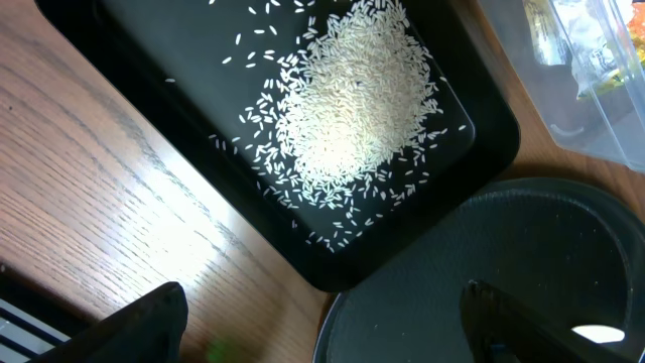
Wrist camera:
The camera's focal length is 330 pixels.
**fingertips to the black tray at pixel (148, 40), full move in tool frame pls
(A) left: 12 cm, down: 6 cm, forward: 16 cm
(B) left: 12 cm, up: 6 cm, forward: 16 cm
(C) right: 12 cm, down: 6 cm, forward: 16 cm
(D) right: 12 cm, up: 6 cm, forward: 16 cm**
(B) left: 12 cm, up: 6 cm, forward: 16 cm

